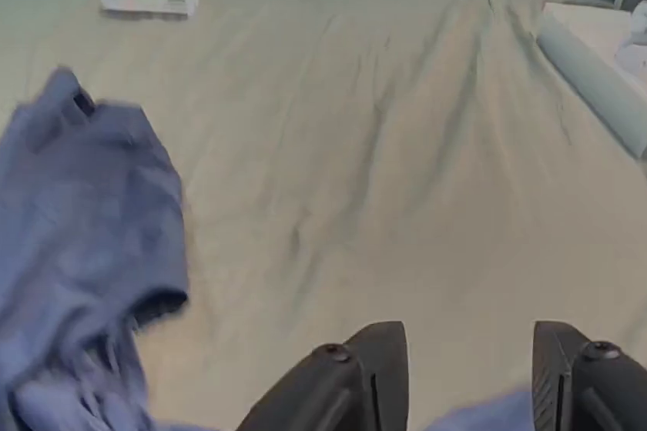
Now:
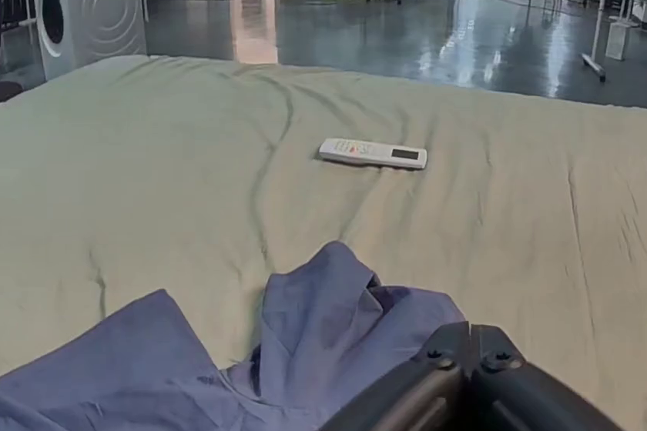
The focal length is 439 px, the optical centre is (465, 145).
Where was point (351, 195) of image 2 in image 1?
[114, 38]
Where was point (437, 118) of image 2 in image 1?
out of view
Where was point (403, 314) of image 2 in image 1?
[95, 121]
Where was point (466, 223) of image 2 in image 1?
[202, 55]
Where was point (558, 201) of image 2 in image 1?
[304, 36]
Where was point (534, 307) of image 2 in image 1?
[226, 122]
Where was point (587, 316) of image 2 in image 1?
[275, 132]
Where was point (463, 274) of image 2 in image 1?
[175, 95]
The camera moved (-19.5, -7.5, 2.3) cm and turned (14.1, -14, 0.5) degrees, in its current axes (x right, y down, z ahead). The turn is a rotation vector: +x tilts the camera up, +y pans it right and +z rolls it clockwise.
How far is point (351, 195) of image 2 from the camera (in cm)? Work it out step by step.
Match in image 1: (114, 38)
Lens distortion: too large to triangulate
Depth by eye ≈ 54.2 cm
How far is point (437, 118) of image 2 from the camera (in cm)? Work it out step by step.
Match in image 1: out of view, so can't triangulate
Depth by eye ≈ 79.4 cm
